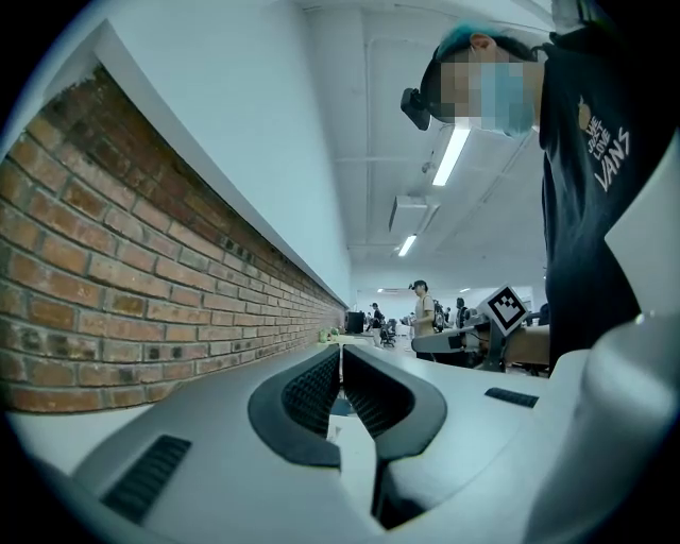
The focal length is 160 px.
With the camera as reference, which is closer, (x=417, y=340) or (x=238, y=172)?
(x=417, y=340)

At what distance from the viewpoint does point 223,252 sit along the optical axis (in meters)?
0.562

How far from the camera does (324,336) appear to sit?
204.4 cm

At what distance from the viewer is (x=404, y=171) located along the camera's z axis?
2289 millimetres

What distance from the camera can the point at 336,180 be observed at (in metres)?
2.333

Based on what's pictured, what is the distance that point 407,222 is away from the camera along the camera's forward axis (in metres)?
2.948

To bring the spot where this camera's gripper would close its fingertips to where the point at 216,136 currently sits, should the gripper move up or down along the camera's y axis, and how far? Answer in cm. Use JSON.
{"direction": "up", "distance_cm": 41.2}

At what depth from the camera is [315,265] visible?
1339 millimetres

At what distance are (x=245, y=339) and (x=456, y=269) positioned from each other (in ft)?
18.711

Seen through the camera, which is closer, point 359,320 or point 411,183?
point 411,183

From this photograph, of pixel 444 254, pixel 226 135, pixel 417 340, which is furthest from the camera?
pixel 444 254

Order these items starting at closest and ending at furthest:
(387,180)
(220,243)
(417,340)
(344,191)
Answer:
1. (417,340)
2. (220,243)
3. (387,180)
4. (344,191)

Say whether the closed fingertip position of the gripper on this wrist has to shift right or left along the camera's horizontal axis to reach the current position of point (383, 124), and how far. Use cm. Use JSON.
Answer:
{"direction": "right", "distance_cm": 55.0}

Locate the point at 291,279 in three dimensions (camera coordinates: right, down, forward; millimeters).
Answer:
(-376, 115, 1220)

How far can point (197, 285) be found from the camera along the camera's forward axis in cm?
43.5

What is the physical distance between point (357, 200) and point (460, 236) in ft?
10.370

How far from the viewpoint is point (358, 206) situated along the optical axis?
3.113 m

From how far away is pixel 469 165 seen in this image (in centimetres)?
190.9

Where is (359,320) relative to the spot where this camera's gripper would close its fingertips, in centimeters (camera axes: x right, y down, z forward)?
(44.8, 122.8, 349.3)

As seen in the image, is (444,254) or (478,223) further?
(444,254)

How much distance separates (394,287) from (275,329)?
437.3 cm

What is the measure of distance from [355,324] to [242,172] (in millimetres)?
3588

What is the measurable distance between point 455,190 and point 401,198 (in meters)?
1.131

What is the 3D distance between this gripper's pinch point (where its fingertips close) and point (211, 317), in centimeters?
62.7

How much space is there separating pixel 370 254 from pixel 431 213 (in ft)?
7.878

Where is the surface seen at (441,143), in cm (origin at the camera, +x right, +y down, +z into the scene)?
(138.6, -166.1, 167.1)

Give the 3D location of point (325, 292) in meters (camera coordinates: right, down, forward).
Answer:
(-0.215, 0.412, 2.378)
